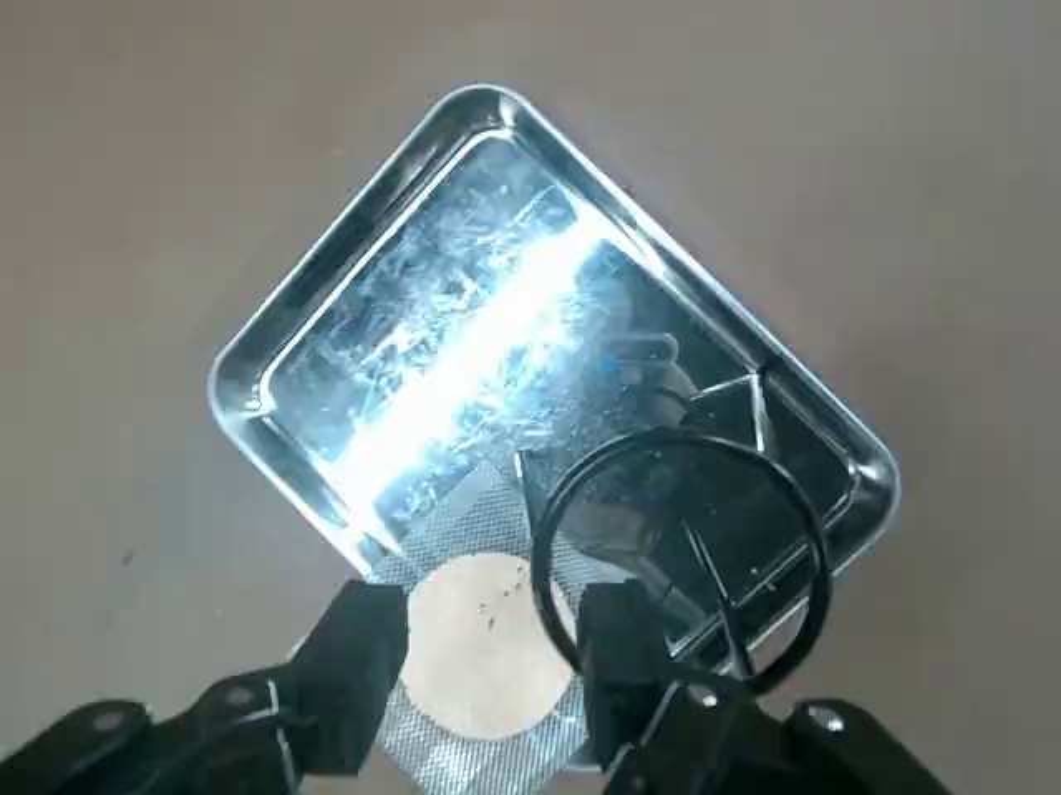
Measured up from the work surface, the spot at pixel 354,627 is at 190 mm.
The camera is 298 mm above the work surface.
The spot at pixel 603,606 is 173 mm above the work surface.
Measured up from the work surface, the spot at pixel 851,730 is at 210 mm.
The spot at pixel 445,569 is 17 mm above the work surface.
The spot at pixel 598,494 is 0 mm above the work surface.
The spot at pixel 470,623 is 21 mm above the work surface.
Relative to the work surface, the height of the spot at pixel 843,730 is 210 mm.
